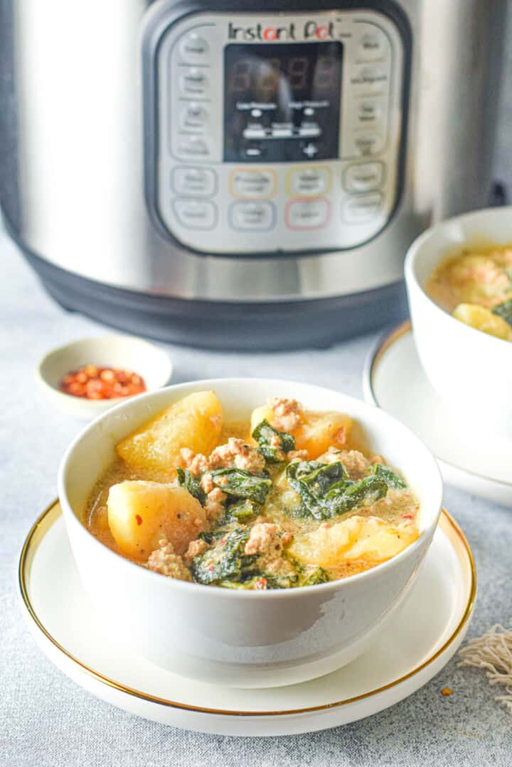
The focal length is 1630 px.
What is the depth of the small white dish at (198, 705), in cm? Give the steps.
Edges: (19, 596), (473, 608)
Actual size ≈ 20.4 cm
Size in the image = √((473 - 19)² + (608 - 596)²) = 454 px
Depth = focal length · actual size / size in the image = 1630 · 20.4 / 454 = 73.2 cm
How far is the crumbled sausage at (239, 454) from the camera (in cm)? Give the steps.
Edges: (207, 456), (265, 462)
Actual size ≈ 2.7 cm
Size in the image = √((265 - 207)² + (462 - 456)²) = 58 px
Depth = focal length · actual size / size in the image = 1630 · 2.7 / 58 = 75.9 cm
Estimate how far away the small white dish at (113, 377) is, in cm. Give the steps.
Edges: (52, 400), (164, 352)
Actual size ≈ 7.4 cm
Size in the image = √((164 - 52)² + (400 - 352)²) = 122 px
Depth = focal length · actual size / size in the image = 1630 · 7.4 / 122 = 98.9 cm
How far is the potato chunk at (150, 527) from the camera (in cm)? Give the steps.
Edges: (107, 521), (206, 521)
Actual size ≈ 4.4 cm
Size in the image = 206 - 107 = 99 px
Depth = focal length · actual size / size in the image = 1630 · 4.4 / 99 = 72.4 cm
